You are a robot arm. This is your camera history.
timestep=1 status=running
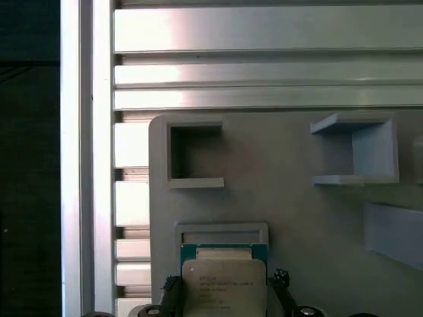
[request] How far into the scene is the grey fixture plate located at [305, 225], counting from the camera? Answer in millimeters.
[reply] 198 mm.
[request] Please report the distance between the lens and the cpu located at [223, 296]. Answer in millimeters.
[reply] 152 mm.
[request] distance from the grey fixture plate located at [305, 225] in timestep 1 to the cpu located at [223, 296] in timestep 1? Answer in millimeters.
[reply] 77 mm.
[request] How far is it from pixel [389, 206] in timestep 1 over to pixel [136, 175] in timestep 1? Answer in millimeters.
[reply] 160 mm.
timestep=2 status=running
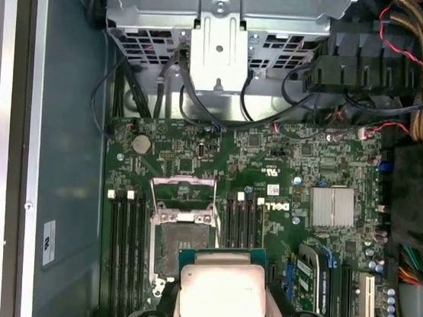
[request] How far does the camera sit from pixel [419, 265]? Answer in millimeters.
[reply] 290 mm.
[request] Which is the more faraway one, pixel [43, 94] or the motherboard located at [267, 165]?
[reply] The motherboard located at [267, 165].
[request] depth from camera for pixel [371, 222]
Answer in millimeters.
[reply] 333 mm.
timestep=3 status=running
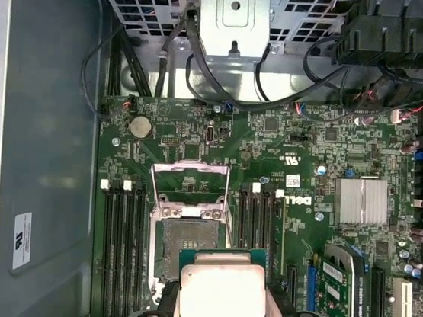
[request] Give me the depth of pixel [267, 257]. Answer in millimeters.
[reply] 281 mm.
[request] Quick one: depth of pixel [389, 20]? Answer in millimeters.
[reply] 221 mm.
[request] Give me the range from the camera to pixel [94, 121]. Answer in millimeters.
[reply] 278 mm.
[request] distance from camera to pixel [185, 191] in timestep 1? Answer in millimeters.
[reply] 199 mm.
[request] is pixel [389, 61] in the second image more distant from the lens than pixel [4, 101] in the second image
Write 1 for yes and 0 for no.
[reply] 0
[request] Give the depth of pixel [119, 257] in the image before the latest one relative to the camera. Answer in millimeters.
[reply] 321 mm.
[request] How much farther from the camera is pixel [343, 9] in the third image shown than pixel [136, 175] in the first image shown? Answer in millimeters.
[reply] 35 mm.
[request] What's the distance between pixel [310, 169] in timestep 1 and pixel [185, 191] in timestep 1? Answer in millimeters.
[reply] 84 mm.
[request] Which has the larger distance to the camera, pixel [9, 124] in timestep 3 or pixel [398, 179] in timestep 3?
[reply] Pixel [398, 179] in timestep 3.
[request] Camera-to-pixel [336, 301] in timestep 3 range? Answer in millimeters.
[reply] 229 mm.
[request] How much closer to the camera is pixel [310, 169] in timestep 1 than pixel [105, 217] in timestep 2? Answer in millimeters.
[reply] 124 mm.
